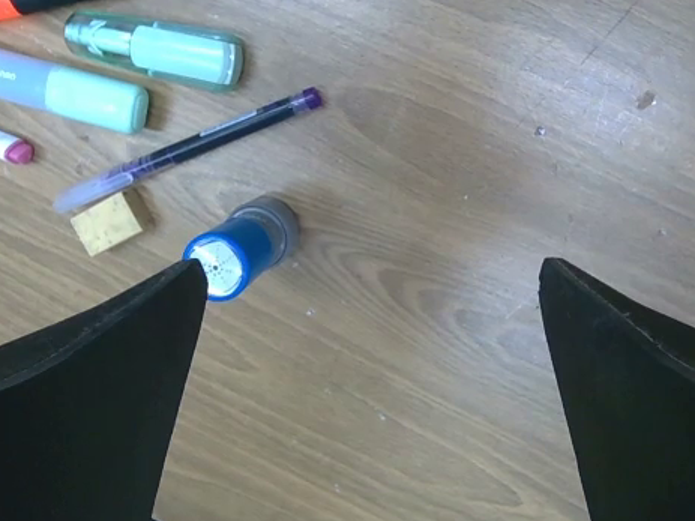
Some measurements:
Which side of the tan block at pixel x=111, y=219 is its far side from the gripper, left or right, as the camera sees it?
[A] right
[B] left
-> B
If the small blue cylinder at pixel x=236, y=248 were nudged slightly leftward in the image, would it get farther sideways from the tan block at pixel x=111, y=219?
[A] yes
[B] no
-> B
Does dragging the small blue cylinder at pixel x=236, y=248 rightward take it away from the middle of the image?
[A] yes
[B] no
-> B
